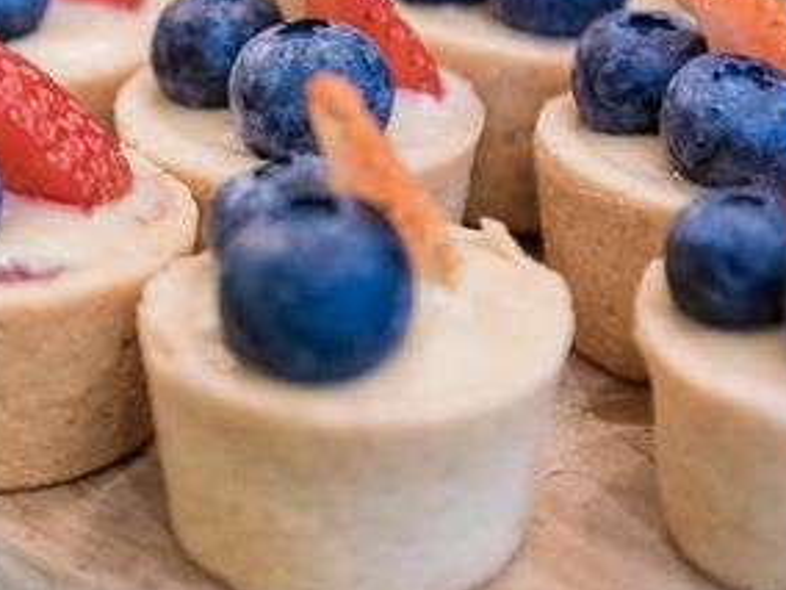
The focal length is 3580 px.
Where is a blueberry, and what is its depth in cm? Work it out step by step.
Location: (316, 289)
Edges: (220, 319), (408, 264)
Size in the image = √((408 − 220)² + (319 − 264)²) = 196 px
True size ≈ 1.8 cm
Distance = focal length × true size / size in the image = 3580 × 1.8 / 196 = 32.9 cm
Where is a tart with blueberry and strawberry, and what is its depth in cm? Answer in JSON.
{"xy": [355, 386], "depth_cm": 32.9}
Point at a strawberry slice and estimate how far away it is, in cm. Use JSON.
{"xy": [12, 109], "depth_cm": 35.5}
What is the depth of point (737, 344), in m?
0.337
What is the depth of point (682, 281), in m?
0.339
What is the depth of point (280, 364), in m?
0.328
